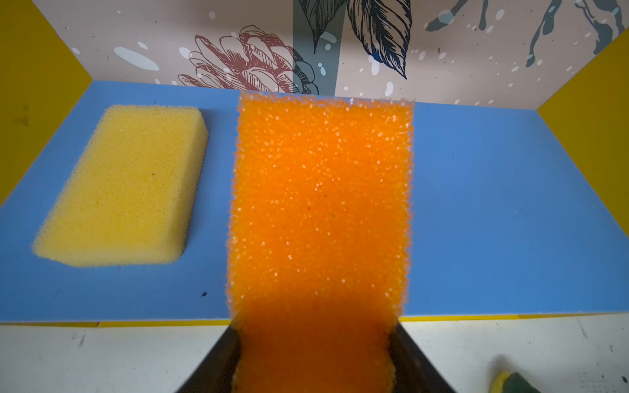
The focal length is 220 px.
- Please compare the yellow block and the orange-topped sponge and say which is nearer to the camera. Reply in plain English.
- Looks like the orange-topped sponge.
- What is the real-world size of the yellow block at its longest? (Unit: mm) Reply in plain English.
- Probably 116 mm.
